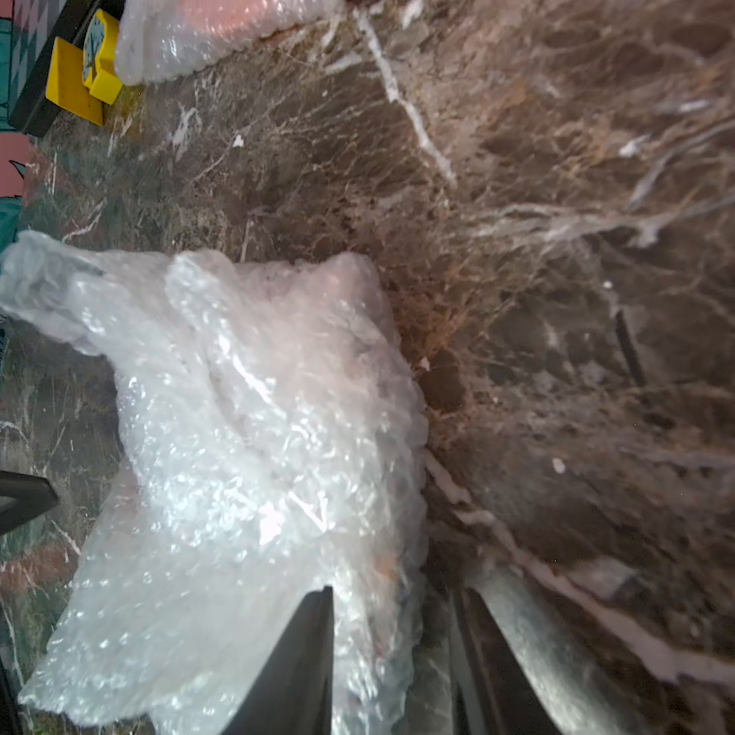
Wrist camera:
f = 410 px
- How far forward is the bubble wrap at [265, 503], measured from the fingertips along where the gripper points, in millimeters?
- Roughly 37 mm
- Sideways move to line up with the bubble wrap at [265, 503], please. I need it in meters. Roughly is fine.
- 0.04 m left
